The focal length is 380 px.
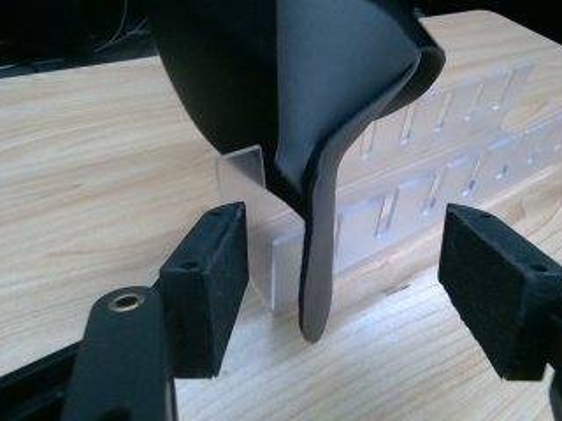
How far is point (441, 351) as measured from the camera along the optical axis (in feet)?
0.677

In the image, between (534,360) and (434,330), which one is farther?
(434,330)

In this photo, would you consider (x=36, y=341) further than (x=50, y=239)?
No

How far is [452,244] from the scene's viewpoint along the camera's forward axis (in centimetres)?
9.4

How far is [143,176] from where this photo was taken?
0.965 feet

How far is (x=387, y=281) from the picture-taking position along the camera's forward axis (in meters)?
0.237

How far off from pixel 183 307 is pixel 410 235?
21.8 cm

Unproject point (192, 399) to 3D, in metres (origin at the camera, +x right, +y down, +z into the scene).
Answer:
(-0.043, 0.093, 0.189)

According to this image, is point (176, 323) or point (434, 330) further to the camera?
point (434, 330)

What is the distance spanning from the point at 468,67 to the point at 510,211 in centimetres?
24.3

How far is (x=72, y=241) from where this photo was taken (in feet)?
0.825

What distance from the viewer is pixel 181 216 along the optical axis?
269mm

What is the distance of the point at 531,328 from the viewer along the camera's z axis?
0.221 feet

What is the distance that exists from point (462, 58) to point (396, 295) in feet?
1.206

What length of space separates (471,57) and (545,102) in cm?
11.3

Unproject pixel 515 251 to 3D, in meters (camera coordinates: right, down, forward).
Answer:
(0.047, 0.008, 0.073)

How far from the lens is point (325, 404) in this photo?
0.617 feet

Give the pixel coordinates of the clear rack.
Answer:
(427,188)
